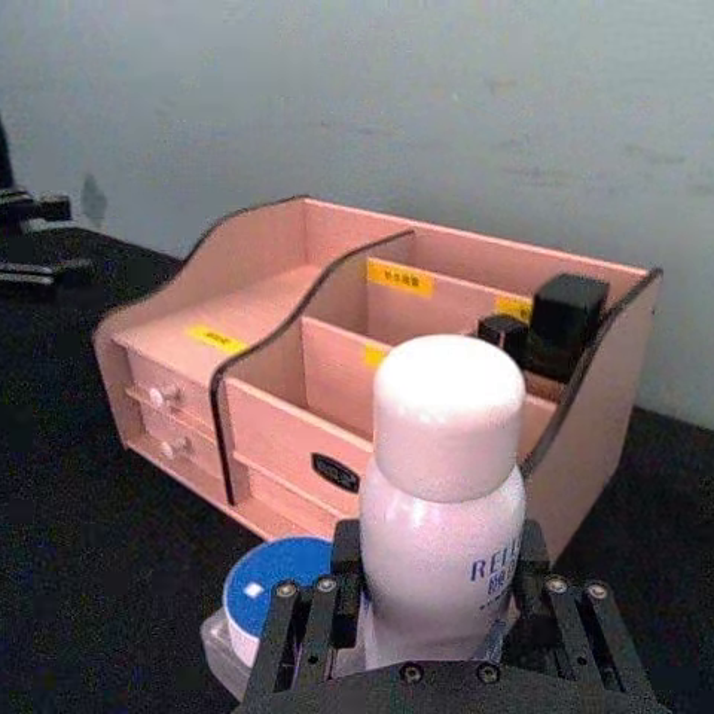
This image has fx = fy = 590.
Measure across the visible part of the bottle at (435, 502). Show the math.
Physical size ≈ 3.8 cm
Opposite edges: (360, 502), (524, 502)
Size in the image = 524 - 360 = 164 px
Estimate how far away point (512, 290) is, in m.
0.38
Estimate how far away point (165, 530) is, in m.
0.33
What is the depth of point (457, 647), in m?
0.14
